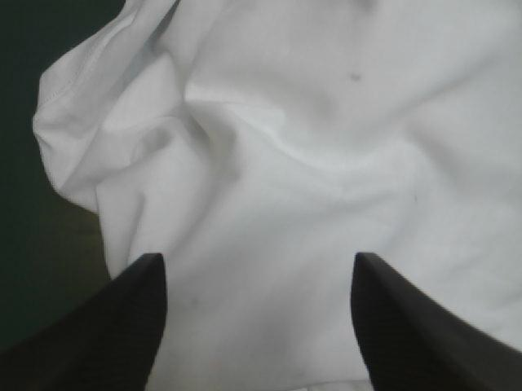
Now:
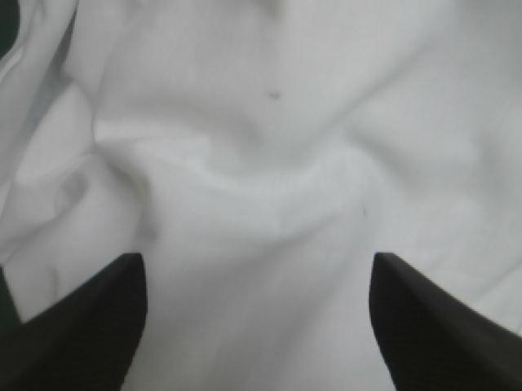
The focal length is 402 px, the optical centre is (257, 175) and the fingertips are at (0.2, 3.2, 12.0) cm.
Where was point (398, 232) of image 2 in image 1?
[439, 225]
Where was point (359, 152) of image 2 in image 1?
[415, 147]
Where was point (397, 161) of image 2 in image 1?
[446, 161]
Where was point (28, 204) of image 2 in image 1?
[110, 149]
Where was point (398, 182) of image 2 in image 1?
[444, 180]
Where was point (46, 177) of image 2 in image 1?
[129, 129]
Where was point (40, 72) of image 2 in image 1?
[144, 37]
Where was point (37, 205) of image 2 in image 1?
[117, 151]
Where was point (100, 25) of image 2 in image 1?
[202, 6]
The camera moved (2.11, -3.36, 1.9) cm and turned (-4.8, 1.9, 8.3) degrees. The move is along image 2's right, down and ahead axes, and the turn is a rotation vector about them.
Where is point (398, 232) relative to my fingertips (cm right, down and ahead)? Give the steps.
In image 1: (439, 225)
Lens distortion: small
With the camera's turn undone = (439, 225) rotated by (4.8, -1.9, -8.3) degrees = (425, 165)
Parallax in y = 165 − 232 = -67 px
Pixels from centre = 165 − 175 = -10 px
Depth = (focal length × move down − pixels from centre × move ahead) / parallax = (402 × (-3.36) − (-10) × 1.9) / (-67) = (-1350.72 − (-19)) / (-67) = -1331.72 / (-67) = 19.9 cm
Right of the camera = (x − centre x) × depth / focal length = (398 − 257) × 19.9 / 402 = 7.0 cm
Down from the camera = (y − centre y) × depth / focal length = (232 − 175) × 19.9 / 402 = 2.8 cm
From the fingertips = (right, down, depth) − fingertips = (7.0, 2.8, 19.9) − (0.2, 3.2, 12.0) = (6.8, -0.4, 7.9) cm
Between the fingers? no
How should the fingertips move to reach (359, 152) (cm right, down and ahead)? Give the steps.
In image 1: (415, 147)
Lens distortion: small
With the camera's turn undone = (415, 147) rotated by (4.8, -1.9, -8.3) degrees = (393, 92)
Parallax in y = 92 − 152 = -60 px
Pixels from centre = 92 − 175 = -83 px
Depth = (focal length × move down − pixels from centre × move ahead) / parallax = (402 × (-3.36) − (-83) × 1.9) / (-60) = (-1350.72 − (-157.7)) / (-60) = -1193.02 / (-60) = 19.9 cm
Right of the camera = (x − centre x) × depth / focal length = (359 − 257) × 19.9 / 402 = 5.0 cm
Down from the camera = (y − centre y) × depth / focal length = (152 − 175) × 19.9 / 402 = -1.1 cm
From the fingertips = (right, down, depth) − fingertips = (5.0, -1.1, 19.9) − (0.2, 3.2, 12.0) = (4.8, -4.3, 7.9) cm
Between the fingers? no
